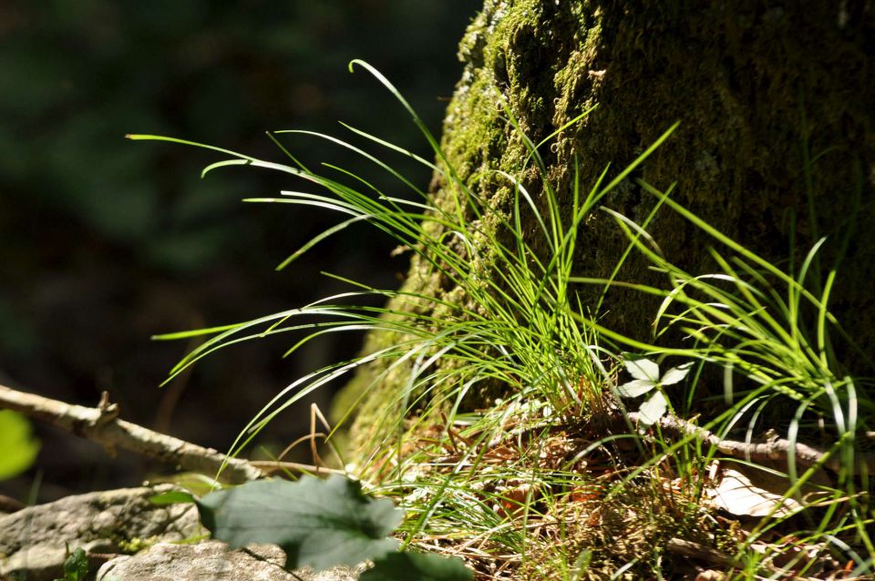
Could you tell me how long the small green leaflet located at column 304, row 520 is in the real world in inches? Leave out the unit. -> 3
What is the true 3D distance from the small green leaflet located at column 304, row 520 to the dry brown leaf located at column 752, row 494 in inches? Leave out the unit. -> 7
